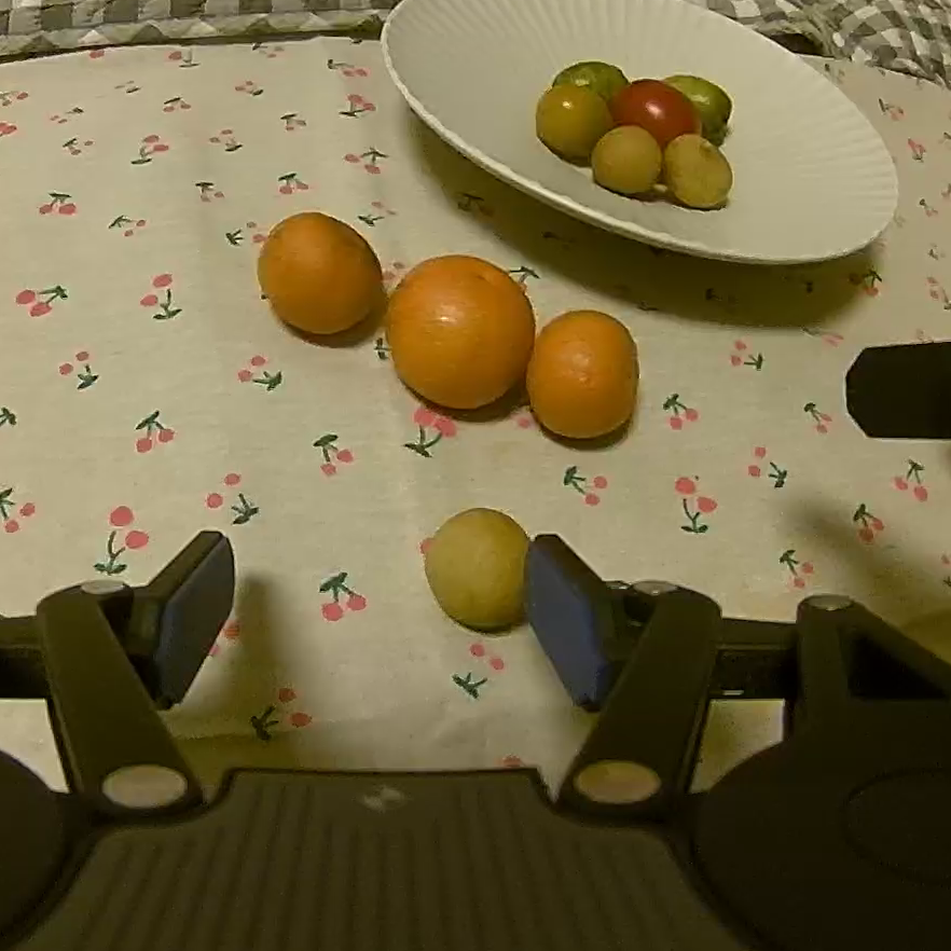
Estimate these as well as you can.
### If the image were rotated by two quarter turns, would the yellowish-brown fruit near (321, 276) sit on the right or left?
right

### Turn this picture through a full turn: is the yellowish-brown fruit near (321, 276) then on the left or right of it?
left

